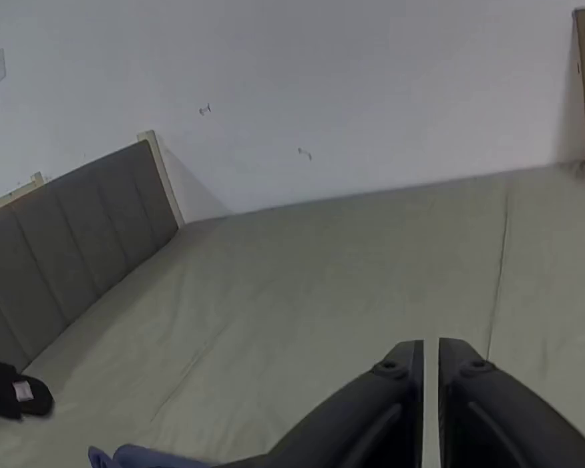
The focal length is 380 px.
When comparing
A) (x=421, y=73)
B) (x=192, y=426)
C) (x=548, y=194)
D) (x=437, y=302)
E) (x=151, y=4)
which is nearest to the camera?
(x=192, y=426)

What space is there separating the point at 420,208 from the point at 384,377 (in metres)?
0.940

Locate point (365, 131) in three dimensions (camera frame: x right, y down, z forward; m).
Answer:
(0.222, -0.323, 1.148)

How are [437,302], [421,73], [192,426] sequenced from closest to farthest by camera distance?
[192,426] < [437,302] < [421,73]

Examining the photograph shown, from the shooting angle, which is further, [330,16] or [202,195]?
[202,195]

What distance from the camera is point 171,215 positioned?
4.786 ft

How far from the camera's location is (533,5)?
793 mm

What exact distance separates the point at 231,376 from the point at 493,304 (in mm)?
441

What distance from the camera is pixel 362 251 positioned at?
854 mm

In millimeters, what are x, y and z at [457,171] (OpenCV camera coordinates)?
(515, -197, 1101)

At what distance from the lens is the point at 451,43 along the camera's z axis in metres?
0.938

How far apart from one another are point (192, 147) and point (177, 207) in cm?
25.9

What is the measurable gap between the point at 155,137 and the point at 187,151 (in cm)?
15.9

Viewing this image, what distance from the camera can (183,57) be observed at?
125.4 centimetres

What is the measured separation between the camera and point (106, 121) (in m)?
1.499

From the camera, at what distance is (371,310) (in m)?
0.645

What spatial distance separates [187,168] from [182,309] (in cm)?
72.1

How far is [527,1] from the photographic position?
2.613 feet

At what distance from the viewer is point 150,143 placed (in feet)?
4.598

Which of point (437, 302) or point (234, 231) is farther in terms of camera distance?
point (234, 231)

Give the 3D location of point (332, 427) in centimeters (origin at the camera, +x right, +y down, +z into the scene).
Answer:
(0.6, 3.9, 7.2)

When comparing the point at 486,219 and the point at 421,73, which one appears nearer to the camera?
the point at 486,219

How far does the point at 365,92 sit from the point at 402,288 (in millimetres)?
683
